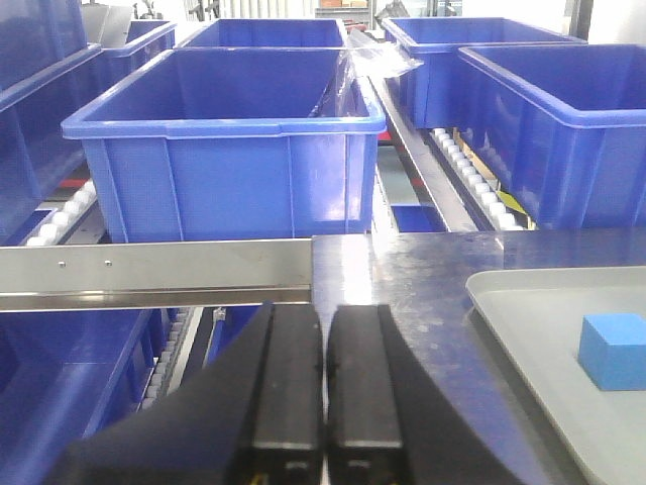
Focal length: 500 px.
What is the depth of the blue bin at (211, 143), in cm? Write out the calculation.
Physical size ≈ 31.9 cm
Opposite edges: (84, 147), (376, 139)
Size in pixels = sqrt((376 - 84)^2 + (147 - 139)^2) = 292 px
Distance = focal length * physical size / size in pixels = 500 * 31.9 / 292 = 54.6 cm
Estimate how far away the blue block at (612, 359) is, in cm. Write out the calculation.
Physical size ≈ 4.9 cm
Opposite edges: (612, 313), (612, 390)
Size in pixels = 390 - 313 = 77 px
Distance = focal length * physical size / size in pixels = 500 * 4.9 / 77 = 31.8 cm
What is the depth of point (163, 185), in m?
0.567
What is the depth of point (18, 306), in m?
0.640
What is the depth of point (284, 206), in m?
0.588
